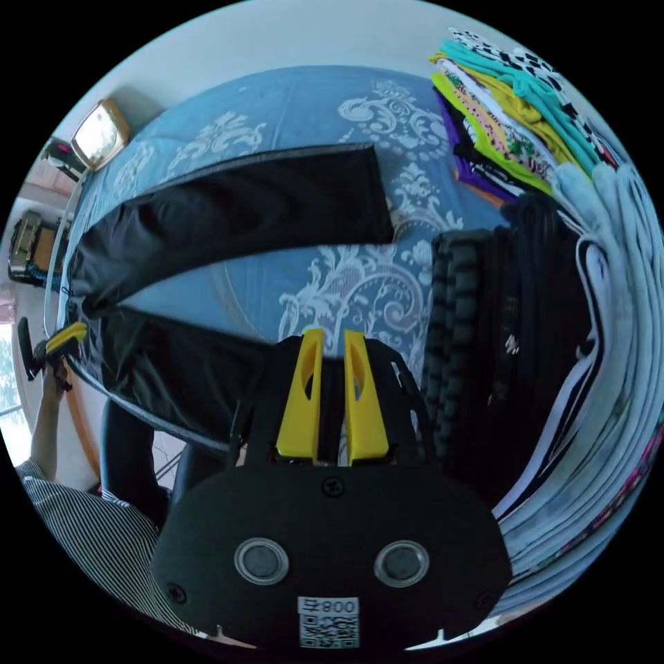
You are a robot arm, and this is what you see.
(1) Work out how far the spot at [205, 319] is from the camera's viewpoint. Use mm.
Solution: 327 mm
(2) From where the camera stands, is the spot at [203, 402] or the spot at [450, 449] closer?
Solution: the spot at [450, 449]
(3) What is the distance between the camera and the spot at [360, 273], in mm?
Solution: 312 mm
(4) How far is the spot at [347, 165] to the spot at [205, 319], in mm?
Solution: 407 mm
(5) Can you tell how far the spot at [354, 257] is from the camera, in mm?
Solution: 311 mm
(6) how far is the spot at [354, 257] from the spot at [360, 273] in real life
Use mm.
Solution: 29 mm
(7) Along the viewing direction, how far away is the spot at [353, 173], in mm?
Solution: 292 mm
